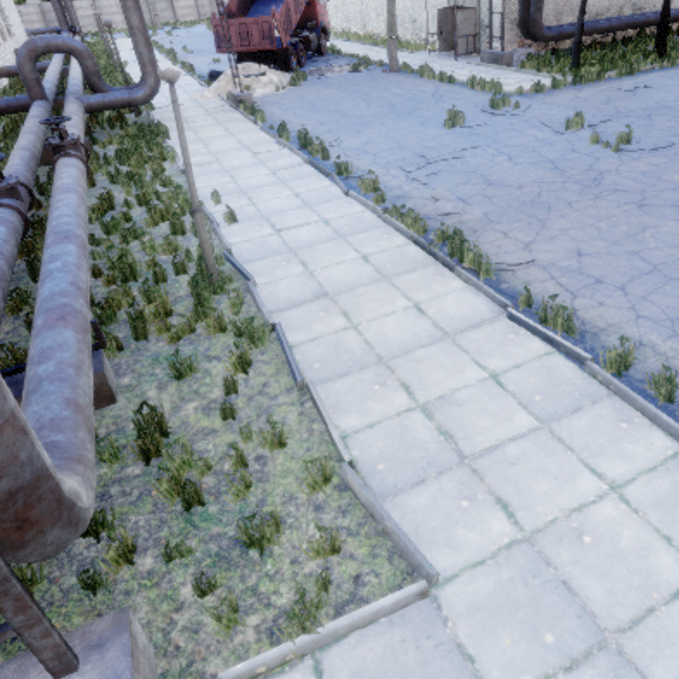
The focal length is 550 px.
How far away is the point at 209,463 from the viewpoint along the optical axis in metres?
6.04

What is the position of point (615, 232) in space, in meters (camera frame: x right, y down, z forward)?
(4.97, -1.93, 9.32)

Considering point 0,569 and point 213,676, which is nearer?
point 0,569

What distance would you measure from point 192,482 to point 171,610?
1102mm

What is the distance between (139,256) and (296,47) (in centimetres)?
2262

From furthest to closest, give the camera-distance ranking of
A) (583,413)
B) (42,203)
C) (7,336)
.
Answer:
1. (42,203)
2. (7,336)
3. (583,413)

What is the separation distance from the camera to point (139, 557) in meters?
5.35

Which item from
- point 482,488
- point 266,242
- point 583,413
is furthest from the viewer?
point 266,242

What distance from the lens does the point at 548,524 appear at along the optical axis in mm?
4856

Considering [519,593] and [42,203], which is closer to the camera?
[519,593]

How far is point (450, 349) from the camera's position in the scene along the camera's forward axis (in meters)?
7.19

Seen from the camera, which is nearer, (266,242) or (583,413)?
(583,413)

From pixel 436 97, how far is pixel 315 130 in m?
5.58

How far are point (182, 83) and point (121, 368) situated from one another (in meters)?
25.7

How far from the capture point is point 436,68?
85.0 ft

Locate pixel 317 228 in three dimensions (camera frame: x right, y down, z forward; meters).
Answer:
(-0.41, -2.23, 11.11)

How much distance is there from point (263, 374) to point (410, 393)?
1.97 m

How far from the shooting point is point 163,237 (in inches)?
421

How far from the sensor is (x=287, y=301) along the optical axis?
346 inches

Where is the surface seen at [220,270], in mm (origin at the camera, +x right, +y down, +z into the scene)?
(-1992, -1208, 9756)

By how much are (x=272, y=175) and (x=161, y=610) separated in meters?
11.5

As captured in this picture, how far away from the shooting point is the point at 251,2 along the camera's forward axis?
29887 mm

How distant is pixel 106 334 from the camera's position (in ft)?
26.5
